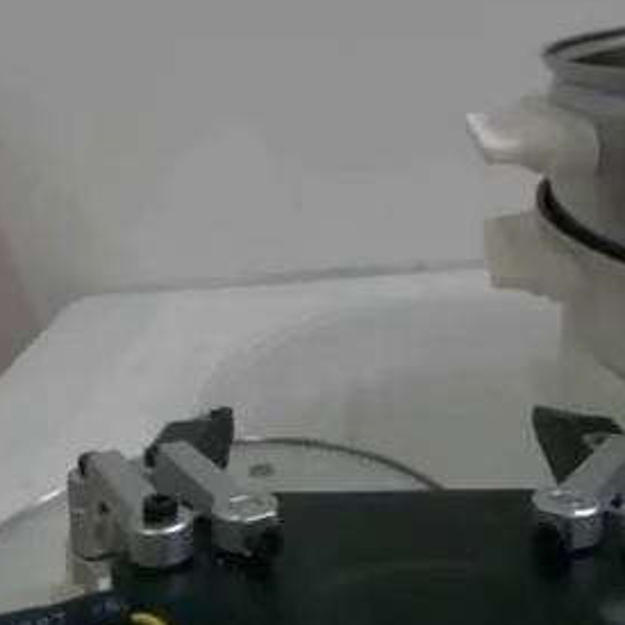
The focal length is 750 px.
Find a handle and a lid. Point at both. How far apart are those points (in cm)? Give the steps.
Handle: at (532, 135), depth ~ 30.0 cm
Lid: at (3, 576), depth ~ 36.9 cm
Difference across the image ~ 32.0 cm
Depth difference = 36.9 - 30.0 = 6.9 cm
Total distance = sqrt(difference across the image**2 + depth difference**2) = sqrt(32.0**2 + 6.9**2) = 32.7 cm
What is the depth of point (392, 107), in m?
0.655
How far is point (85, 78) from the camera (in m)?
0.658
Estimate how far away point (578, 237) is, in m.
0.312
